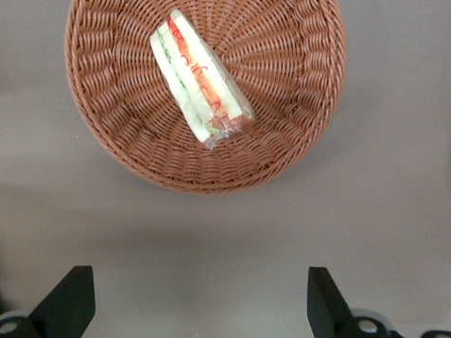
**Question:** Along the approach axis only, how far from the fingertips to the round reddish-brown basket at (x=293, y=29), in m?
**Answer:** 0.272 m

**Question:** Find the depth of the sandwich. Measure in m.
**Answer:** 0.344 m

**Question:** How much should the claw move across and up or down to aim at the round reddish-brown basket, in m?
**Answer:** 0.084 m right, 0.150 m up

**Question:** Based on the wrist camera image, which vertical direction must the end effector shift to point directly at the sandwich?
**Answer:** up

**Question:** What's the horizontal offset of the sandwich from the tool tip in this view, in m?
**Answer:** 0.018 m left

